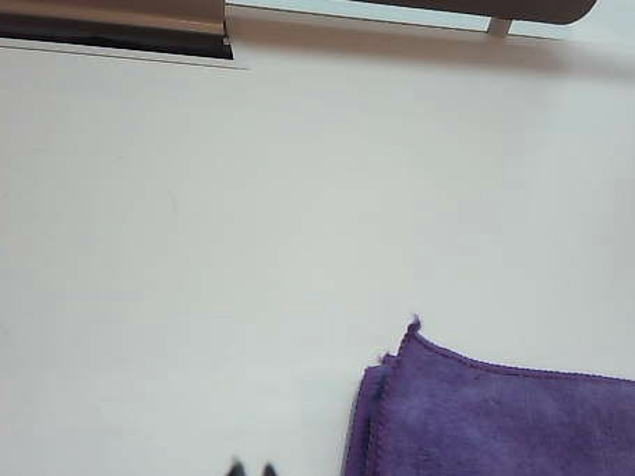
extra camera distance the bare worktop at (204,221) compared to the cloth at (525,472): 11.2 centimeters
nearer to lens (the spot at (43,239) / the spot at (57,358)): the spot at (57,358)
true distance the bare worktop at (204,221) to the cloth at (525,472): 20.8 centimeters
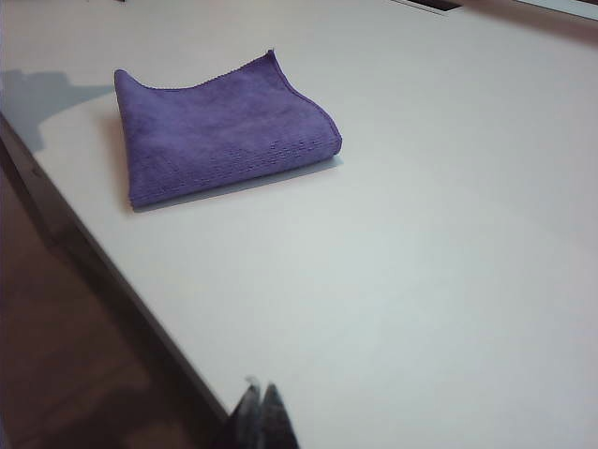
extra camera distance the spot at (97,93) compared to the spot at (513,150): 6.0 centimeters
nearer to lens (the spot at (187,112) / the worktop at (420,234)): the worktop at (420,234)
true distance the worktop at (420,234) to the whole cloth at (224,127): 17.0 centimeters
